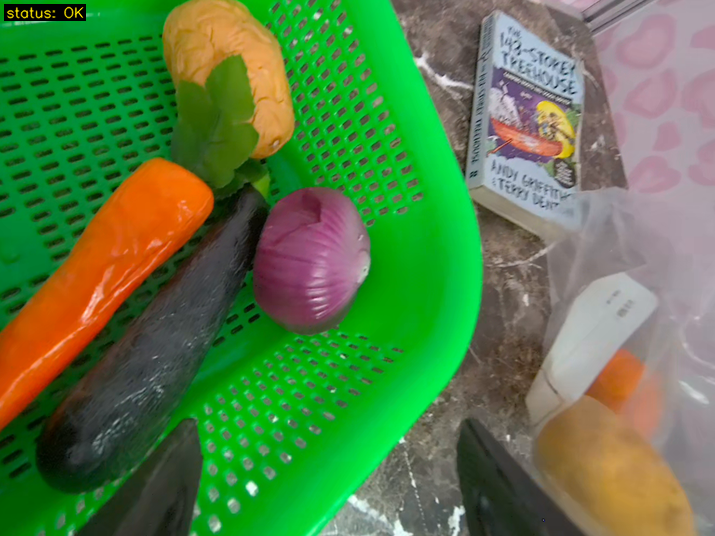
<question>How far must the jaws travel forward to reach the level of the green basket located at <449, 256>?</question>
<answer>95 mm</answer>
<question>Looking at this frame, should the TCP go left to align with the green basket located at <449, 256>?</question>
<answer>No</answer>
